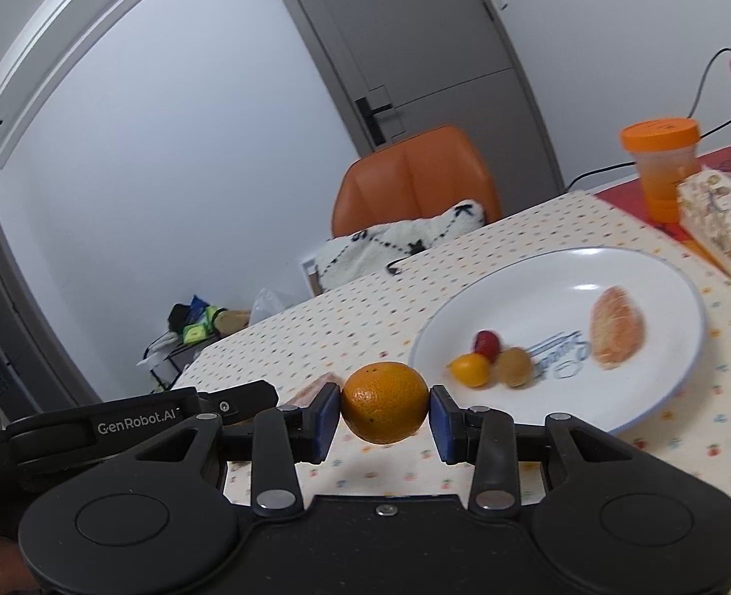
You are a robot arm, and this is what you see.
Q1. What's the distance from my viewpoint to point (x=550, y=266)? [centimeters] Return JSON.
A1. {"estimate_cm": 29.1}

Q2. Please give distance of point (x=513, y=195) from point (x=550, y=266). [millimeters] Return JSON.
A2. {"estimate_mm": 1535}

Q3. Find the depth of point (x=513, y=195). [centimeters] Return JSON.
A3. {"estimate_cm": 164.7}

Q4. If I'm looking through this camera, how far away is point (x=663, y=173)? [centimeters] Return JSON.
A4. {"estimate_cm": 28.4}

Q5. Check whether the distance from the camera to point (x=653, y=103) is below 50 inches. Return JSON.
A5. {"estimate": true}

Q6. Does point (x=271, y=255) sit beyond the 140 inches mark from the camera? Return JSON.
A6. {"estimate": false}

